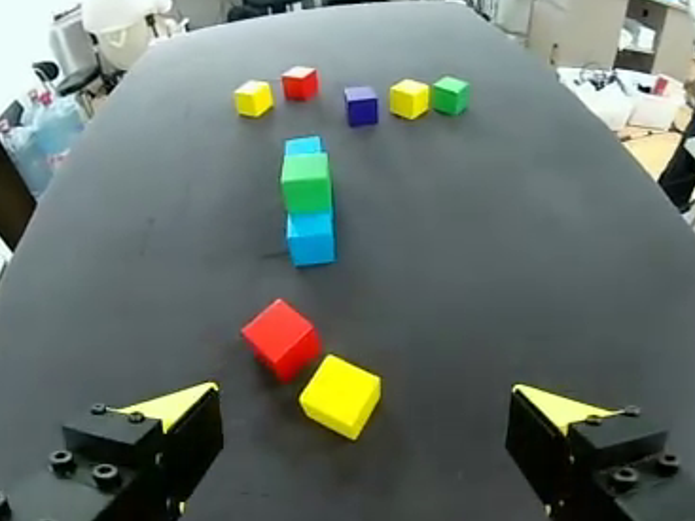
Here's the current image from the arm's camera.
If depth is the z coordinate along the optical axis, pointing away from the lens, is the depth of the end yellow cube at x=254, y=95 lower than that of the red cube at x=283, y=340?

No.

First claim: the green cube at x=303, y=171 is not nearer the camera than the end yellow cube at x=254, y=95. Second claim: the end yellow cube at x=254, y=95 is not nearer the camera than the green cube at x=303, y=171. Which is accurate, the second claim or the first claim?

The second claim.

